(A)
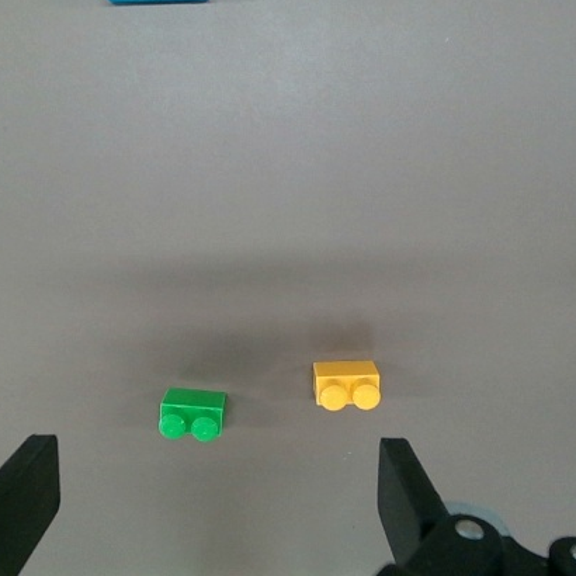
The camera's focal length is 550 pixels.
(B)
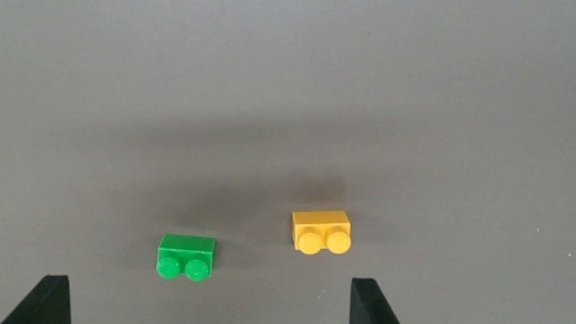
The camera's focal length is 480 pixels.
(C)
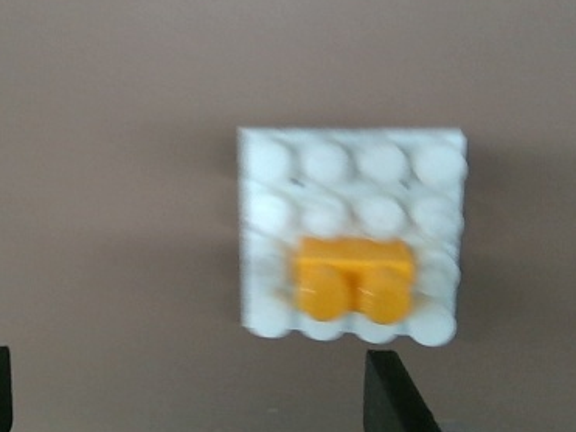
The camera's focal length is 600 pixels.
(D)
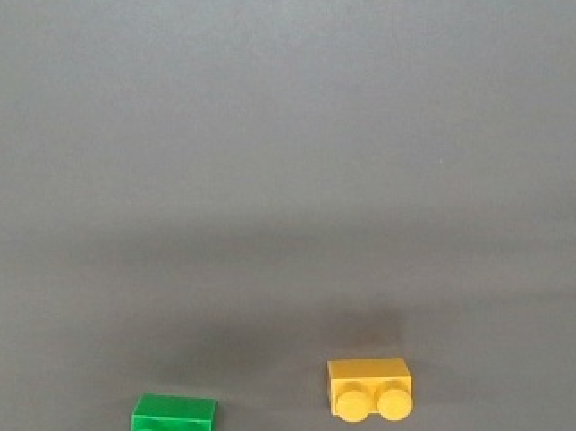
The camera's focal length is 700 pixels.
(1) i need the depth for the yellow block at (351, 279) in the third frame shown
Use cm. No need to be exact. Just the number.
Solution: 32
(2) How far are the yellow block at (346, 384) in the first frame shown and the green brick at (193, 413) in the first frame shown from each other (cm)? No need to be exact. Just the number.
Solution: 15
